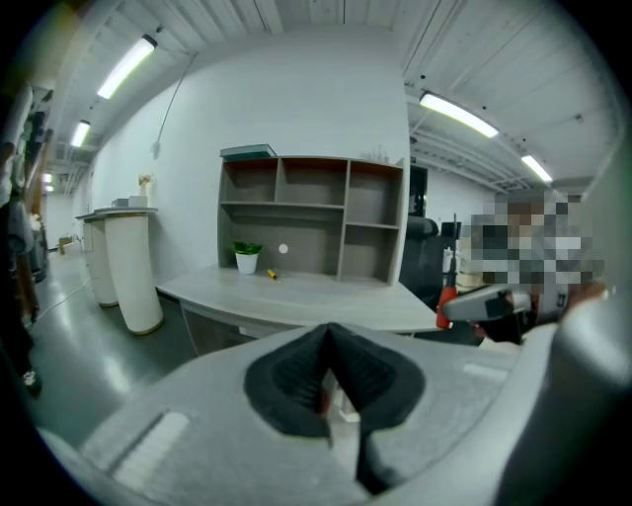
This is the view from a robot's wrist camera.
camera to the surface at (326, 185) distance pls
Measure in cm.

About 73.1 cm

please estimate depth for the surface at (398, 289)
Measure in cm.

About 64.0 cm

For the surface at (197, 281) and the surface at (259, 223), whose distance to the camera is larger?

The surface at (259, 223)

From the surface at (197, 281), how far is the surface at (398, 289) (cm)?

About 89.5 cm

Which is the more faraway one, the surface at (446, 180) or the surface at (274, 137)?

The surface at (446, 180)

